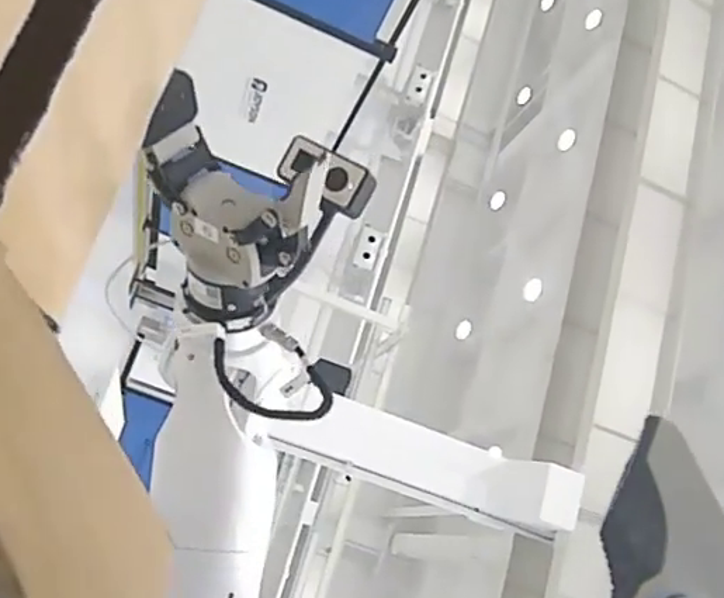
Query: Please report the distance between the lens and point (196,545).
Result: Around 49.1 centimeters.
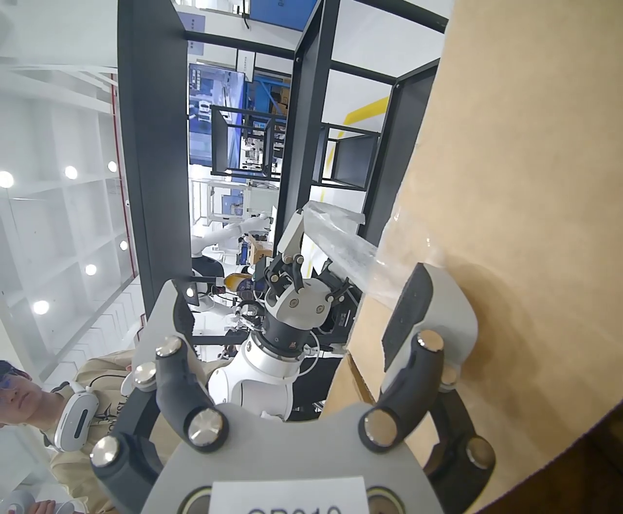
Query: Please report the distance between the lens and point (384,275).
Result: Around 14.9 centimeters.
